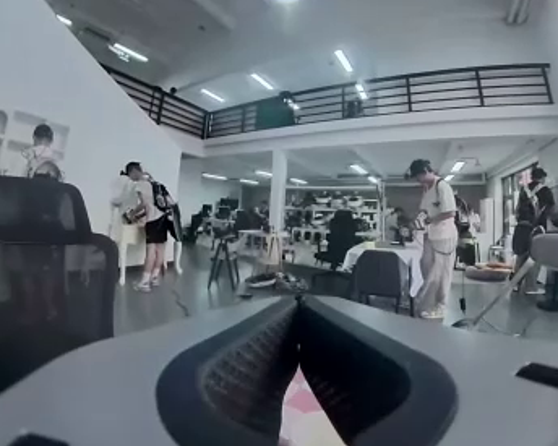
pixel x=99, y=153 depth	284.4 cm
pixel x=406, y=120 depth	375.5 cm
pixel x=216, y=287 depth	351.3 cm
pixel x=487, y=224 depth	517.3 cm
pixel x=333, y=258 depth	409.6 cm
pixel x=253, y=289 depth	356.0 cm
